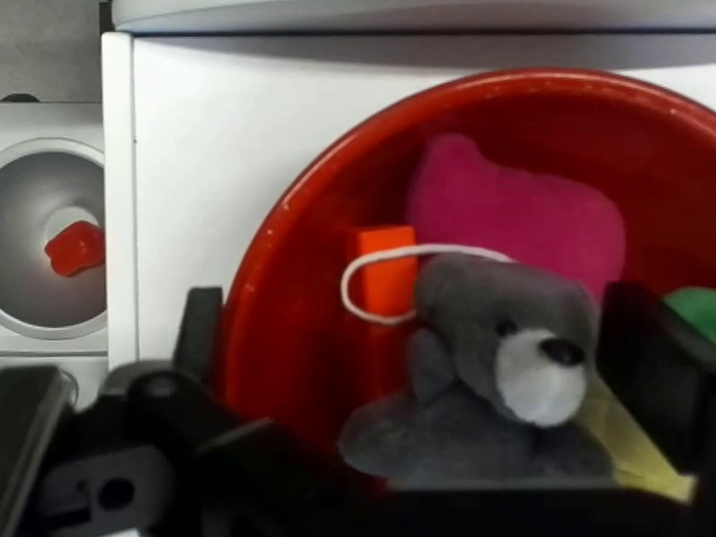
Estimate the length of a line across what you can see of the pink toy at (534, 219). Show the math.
Physical size ≈ 6.2 cm
Edge pixels: (412, 180), (625, 249)
Size in the image = √((625 − 412)² + (249 − 180)²) = 224 px
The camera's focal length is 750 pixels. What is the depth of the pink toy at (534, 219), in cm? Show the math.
Distance = focal length × physical size ÷ size in the image = 750 × 6.2 ÷ 224 = 20.8 cm
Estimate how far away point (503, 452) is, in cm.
16.3
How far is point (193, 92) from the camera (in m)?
0.230
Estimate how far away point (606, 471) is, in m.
0.155
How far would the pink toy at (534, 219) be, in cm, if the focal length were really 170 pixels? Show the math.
Distance = focal length × physical size ÷ size in the image = 170 × 6.2 ÷ 224 = 4.7 cm
